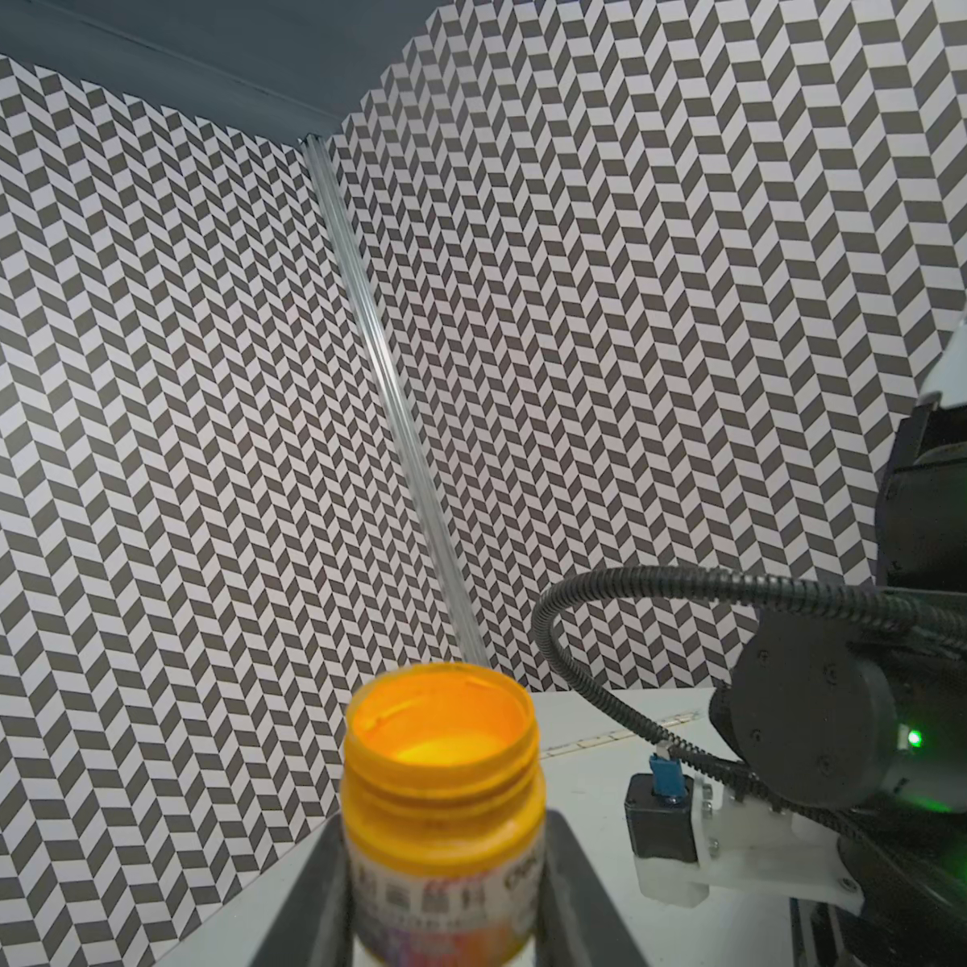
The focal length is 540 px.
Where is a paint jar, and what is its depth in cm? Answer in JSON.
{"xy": [444, 777], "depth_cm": 7.2}
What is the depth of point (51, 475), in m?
0.552
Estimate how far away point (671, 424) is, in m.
0.670
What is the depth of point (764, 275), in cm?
58.0
